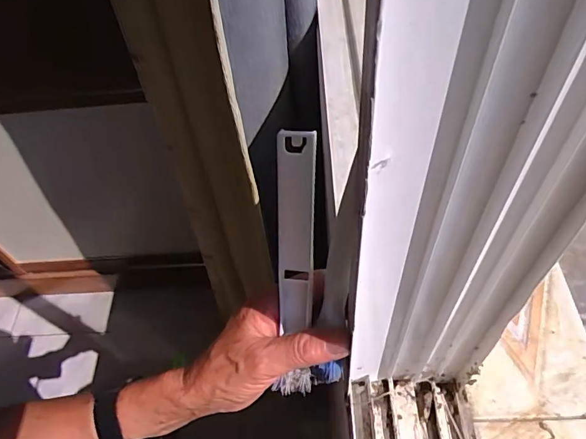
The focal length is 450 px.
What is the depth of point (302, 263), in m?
0.244
